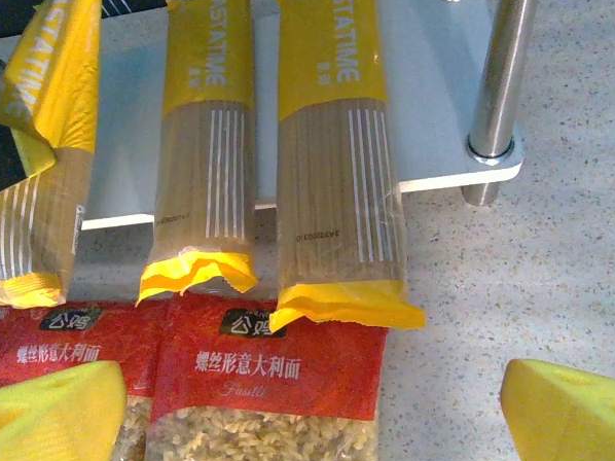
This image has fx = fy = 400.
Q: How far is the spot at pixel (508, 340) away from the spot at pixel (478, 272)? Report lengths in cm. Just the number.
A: 5.1
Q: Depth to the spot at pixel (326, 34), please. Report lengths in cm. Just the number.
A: 30.8
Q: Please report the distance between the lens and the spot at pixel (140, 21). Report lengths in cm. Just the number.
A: 54.8
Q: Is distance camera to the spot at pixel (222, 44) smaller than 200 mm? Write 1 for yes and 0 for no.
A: 0
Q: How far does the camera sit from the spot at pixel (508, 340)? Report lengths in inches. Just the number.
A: 10.8
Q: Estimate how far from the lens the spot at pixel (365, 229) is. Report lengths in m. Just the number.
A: 0.236
